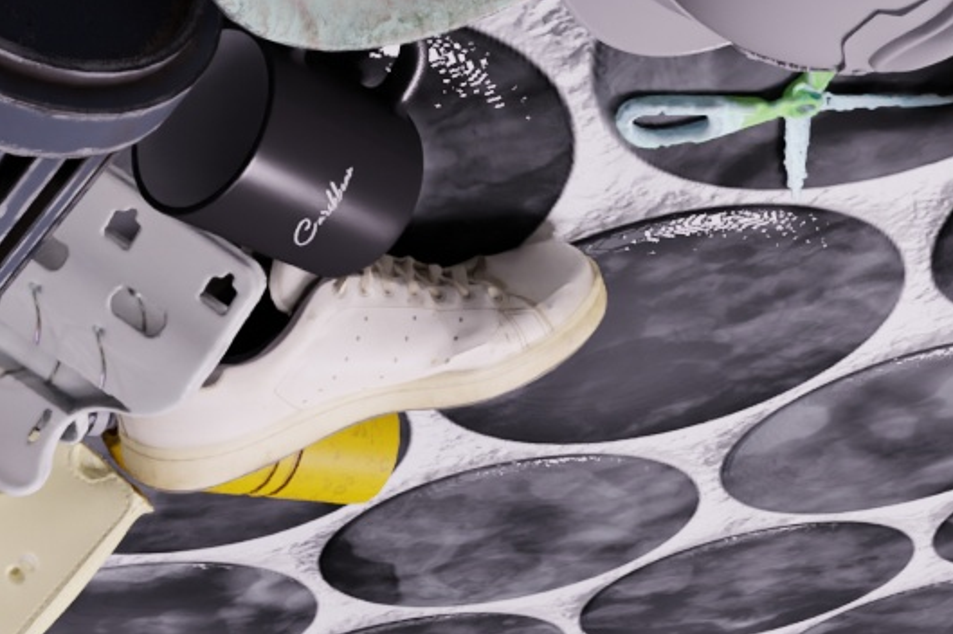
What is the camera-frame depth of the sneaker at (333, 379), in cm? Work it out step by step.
Edges: (119, 432), (603, 280)
Real size across the line of sight: about 23.6 cm
Size in the image = sqrt((603 - 119)^2 + (432 - 280)^2) = 507 px
Focal length: about 1650 px
Depth = focal length * real size / size in the image = 1650 * 23.6 / 507 = 76.8 cm
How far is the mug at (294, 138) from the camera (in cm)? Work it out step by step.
Edges: (131, 153), (424, 153)
Real size across the line of sight: about 11.5 cm
Size in the image = 424 - 131 = 293 px
Depth = focal length * real size / size in the image = 1650 * 11.5 / 293 = 64.8 cm
